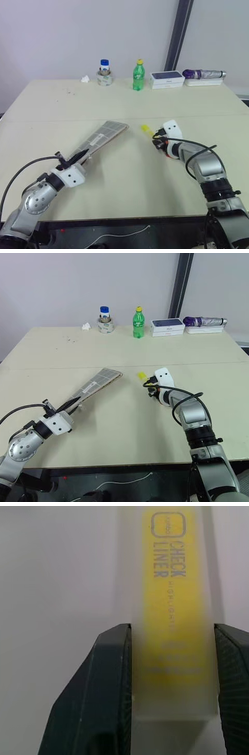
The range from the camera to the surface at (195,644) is 8.8 cm.
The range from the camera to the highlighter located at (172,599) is 9.3 cm.
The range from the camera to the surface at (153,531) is 10.2 cm.
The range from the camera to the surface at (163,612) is 9.1 cm.
